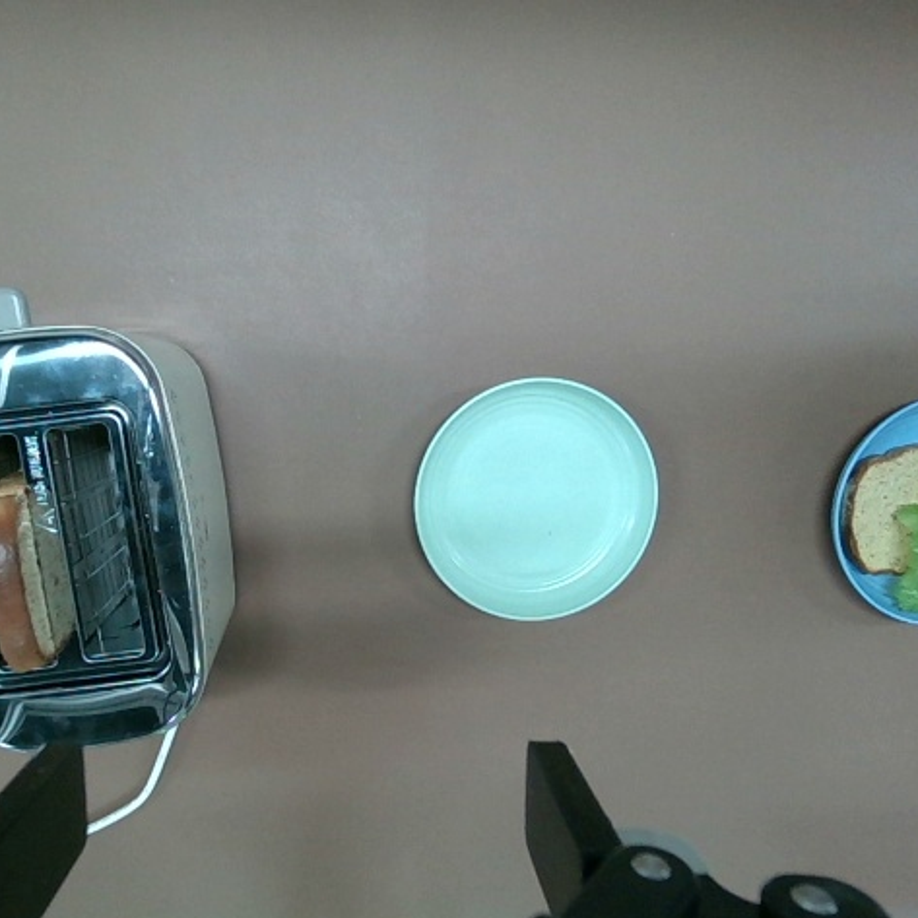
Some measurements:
Looking at a transparency of this image from its reverse side, is the toaster to the left or right? Return JSON. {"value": "right"}
If the toaster were slid straight up to the top edge of the photo, would it still be in the left half? Return JSON. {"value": "yes"}
